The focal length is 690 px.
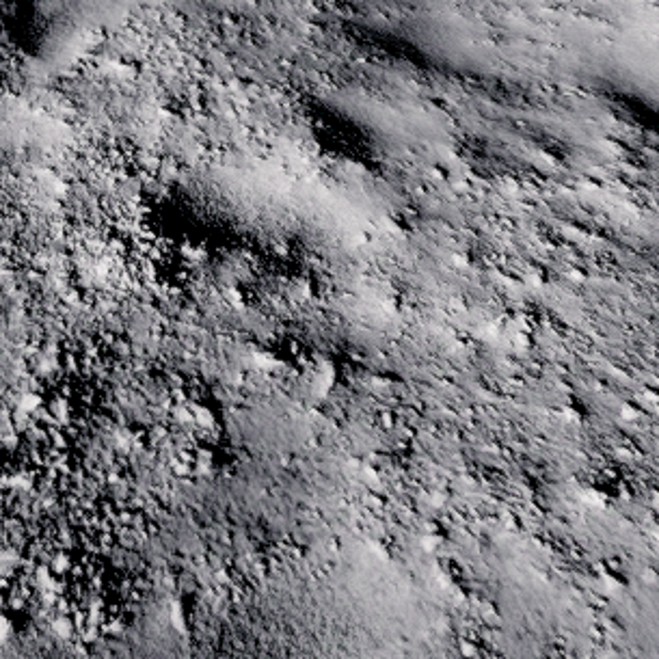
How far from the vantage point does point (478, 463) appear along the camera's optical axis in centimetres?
257

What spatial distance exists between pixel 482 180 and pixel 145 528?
7.84ft

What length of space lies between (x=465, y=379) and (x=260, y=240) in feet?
3.89

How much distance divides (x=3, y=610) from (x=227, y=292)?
4.62ft

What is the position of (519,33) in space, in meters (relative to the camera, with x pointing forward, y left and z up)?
(4.83, -1.44, 2.23)

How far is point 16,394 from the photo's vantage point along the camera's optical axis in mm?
2798

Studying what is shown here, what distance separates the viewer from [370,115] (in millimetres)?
3984

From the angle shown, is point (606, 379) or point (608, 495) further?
point (606, 379)

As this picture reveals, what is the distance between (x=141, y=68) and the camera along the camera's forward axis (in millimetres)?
4174

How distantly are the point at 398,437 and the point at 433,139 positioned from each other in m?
1.97

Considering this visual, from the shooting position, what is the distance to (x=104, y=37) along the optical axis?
4.38m

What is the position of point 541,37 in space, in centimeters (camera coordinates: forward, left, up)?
(477, -158, 217)

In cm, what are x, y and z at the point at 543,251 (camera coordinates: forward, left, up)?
(330, -105, 39)

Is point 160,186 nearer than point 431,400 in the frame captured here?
No

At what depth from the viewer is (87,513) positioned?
246 cm

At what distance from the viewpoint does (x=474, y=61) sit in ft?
14.9

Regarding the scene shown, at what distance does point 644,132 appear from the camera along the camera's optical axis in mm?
3912

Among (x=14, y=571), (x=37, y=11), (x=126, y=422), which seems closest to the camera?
(x=14, y=571)

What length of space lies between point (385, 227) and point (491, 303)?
65cm

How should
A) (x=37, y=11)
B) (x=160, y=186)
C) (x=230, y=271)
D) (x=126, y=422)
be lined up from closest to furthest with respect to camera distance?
1. (x=126, y=422)
2. (x=230, y=271)
3. (x=160, y=186)
4. (x=37, y=11)

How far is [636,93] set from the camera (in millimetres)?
4203

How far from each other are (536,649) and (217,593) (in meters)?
0.95

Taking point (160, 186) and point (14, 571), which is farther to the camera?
point (160, 186)
